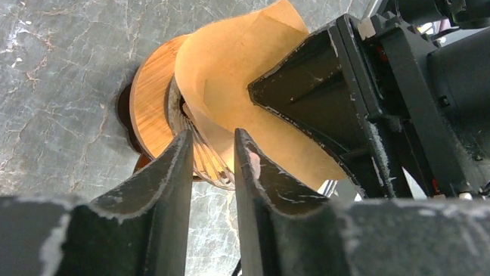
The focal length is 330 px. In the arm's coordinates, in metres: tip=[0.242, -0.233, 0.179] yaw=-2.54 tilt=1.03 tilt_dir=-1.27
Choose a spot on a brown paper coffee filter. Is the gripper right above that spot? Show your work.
Brown paper coffee filter: pixel (262, 30)
Spot straight below the gripper: (132, 129)
Offset right in the picture ≈ 0.039 m
Offset up in the picture ≈ 0.059 m
Picture right, in the arm's axes = (cos(yaw), sin(yaw)) = (cos(-2.54), sin(-2.54)) = (-0.824, -0.566)
Picture up, in the arm's axes = (-sin(yaw), cos(yaw)) = (0.566, -0.824)
Move = offset right × picture right + offset up × picture up = 0.039 × (-0.824, -0.566) + 0.059 × (0.566, -0.824) = (0.001, -0.071) m
New position = tip + move = (0.242, -0.233) + (0.001, -0.071) = (0.243, -0.304) m
Length of the move = √(0.001² + (-0.071)²) = 0.071 m
Lined up (within 0.02 m)? 0.071 ≥ 0.02, so no
